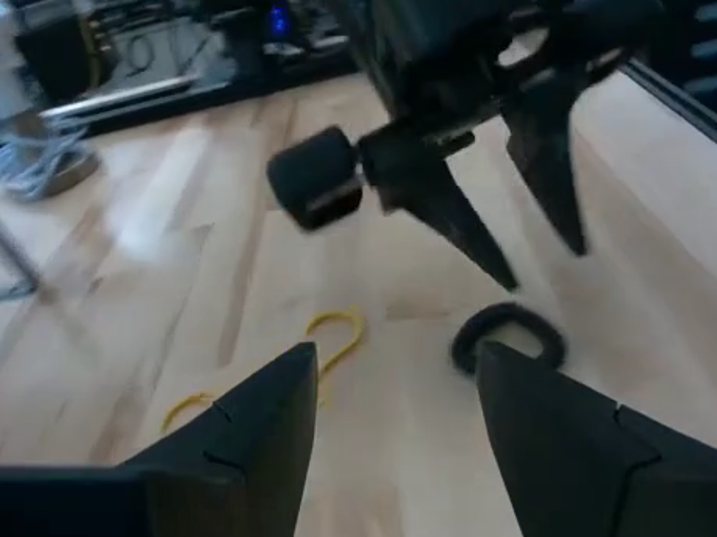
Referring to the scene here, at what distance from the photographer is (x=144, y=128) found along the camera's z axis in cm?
63.1

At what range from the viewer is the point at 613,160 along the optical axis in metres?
0.349

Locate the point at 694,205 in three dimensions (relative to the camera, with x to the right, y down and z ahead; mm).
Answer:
(196, -37, 294)

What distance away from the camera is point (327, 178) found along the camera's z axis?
221 millimetres

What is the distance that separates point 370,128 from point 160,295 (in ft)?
0.821

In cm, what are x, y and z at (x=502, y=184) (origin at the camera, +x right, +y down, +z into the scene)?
(10.1, -5.9, 35.7)

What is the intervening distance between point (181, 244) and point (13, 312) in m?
0.132

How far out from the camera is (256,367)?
274 mm

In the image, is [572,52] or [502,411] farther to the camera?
[572,52]

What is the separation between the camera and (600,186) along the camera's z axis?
32.9 cm

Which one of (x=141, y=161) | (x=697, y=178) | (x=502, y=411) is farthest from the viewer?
(x=141, y=161)

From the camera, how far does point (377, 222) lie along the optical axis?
1.164ft

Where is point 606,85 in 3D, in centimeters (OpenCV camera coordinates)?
(21.4, -15.8, 43.6)

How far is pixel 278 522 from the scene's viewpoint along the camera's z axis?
0.242 ft

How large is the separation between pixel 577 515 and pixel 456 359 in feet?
0.572

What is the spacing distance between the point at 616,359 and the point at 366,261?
15.4 centimetres

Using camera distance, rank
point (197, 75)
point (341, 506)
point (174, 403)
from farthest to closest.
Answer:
point (197, 75) → point (174, 403) → point (341, 506)

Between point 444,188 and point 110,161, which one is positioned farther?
point 110,161

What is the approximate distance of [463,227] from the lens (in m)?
0.224

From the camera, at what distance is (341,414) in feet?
0.780

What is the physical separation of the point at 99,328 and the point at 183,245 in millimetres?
90

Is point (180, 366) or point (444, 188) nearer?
point (444, 188)

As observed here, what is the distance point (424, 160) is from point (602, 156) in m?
0.198
